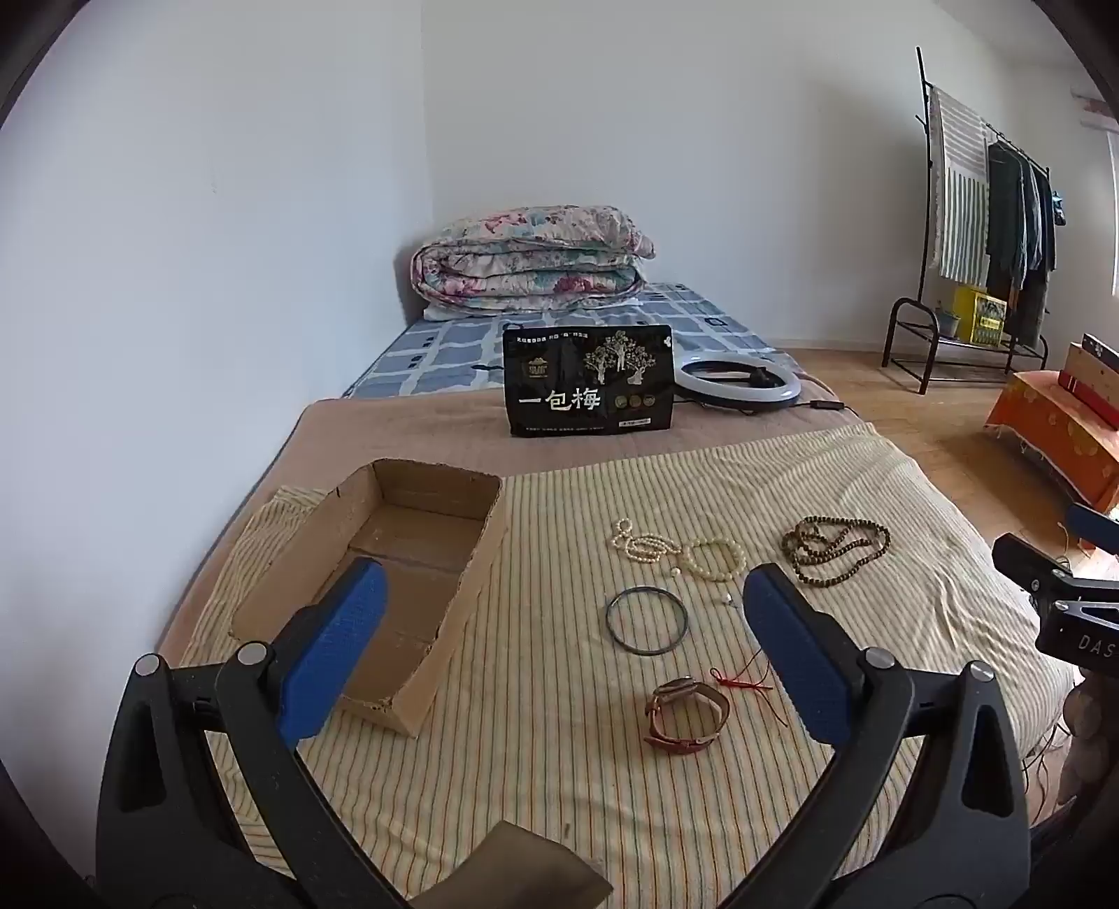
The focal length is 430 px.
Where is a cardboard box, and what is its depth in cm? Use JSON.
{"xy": [433, 522], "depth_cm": 44.3}
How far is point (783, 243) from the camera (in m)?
1.631
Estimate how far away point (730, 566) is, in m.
0.381
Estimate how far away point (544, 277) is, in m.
1.249
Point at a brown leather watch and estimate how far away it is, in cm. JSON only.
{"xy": [678, 689], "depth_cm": 26.3}
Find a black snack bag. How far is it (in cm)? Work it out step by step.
Pixel: (573, 380)
Edges: (504, 382), (673, 377)
Size in the image = √((673 − 504)² + (382 − 377)²) = 169 px
Physical size ≈ 23.4 cm
Distance = focal length × physical size / size in the image = 430 × 23.4 / 169 = 59.5 cm
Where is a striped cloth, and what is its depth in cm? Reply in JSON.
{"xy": [530, 736], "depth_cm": 25.3}
